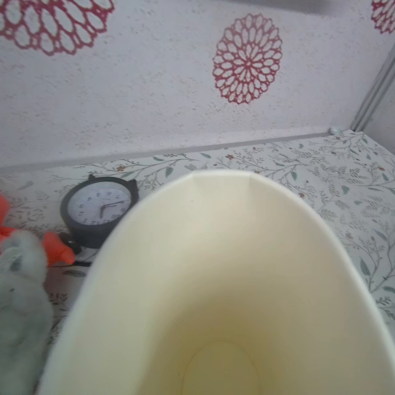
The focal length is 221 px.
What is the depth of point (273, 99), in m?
0.550
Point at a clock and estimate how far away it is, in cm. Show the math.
Location: (100, 208)
Opposite edges: (70, 235), (118, 178)
Apparent size = √((118 − 70)² + (235 − 178)²) = 75 px
True size ≈ 10.2 cm
Depth = focal length × true size / apparent size = 221 × 10.2 / 75 = 30.1 cm
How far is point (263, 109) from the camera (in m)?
0.558
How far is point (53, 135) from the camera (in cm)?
41.2
